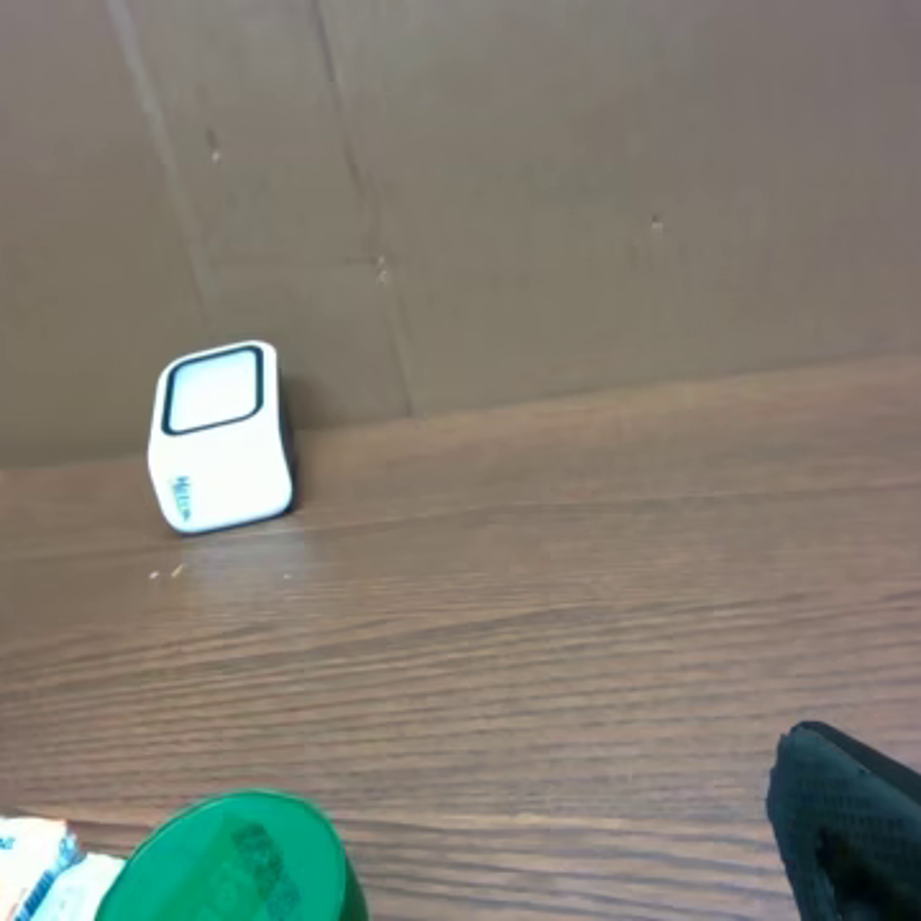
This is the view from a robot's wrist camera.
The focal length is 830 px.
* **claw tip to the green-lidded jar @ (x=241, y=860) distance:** 128 millimeters
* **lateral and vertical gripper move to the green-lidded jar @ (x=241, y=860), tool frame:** left 34 millimeters, down 102 millimeters
